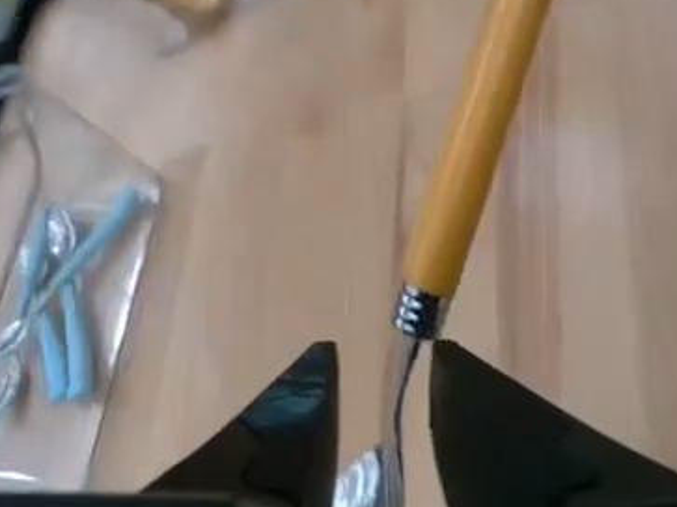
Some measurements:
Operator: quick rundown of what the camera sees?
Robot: Two dark gripper jaws are open around a utensil with a yellow-orange handle and a shiny metal end, over a light wood surface. On the left, several light-blue-handled utensils lie on or in something clear. A blurry gold-coloured object is partly visible at the top edge.
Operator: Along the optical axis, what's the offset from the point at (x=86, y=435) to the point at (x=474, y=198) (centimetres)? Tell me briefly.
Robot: Roughly -23.5 cm.
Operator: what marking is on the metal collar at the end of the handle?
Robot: ring-like ridges
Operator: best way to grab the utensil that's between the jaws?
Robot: close the jaws across its thin metal neck
